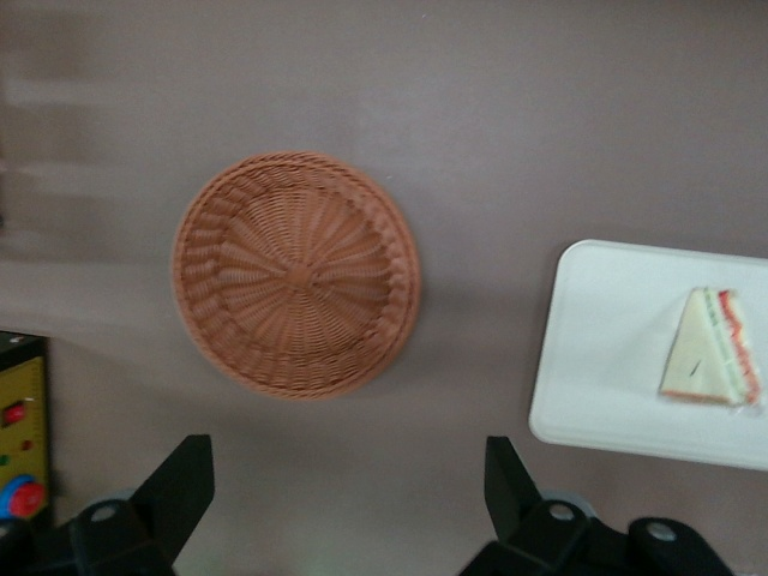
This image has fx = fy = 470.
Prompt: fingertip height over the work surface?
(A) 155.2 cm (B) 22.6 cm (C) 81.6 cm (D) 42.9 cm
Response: (D)

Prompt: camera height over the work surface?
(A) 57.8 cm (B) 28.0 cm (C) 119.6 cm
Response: (A)

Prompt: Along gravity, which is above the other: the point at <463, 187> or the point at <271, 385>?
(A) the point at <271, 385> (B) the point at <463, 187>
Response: (A)

